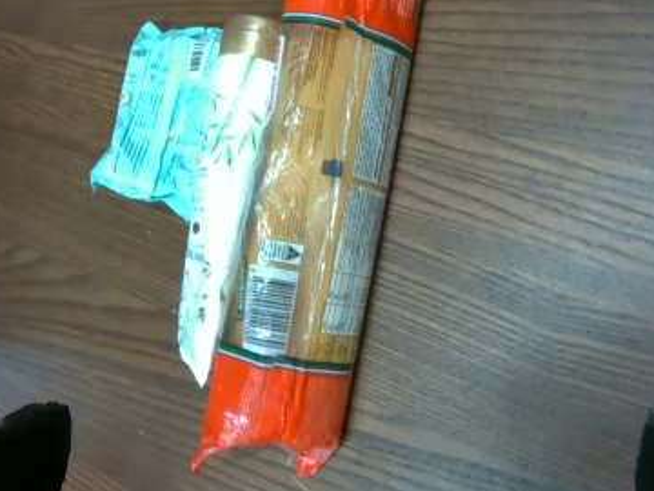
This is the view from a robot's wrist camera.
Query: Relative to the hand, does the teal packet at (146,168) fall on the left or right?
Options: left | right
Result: left
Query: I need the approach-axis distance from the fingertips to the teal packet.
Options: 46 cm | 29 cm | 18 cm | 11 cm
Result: 29 cm
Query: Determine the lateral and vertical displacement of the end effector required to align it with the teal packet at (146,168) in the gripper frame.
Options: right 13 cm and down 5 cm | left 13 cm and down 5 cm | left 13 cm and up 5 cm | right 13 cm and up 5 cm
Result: left 13 cm and down 5 cm
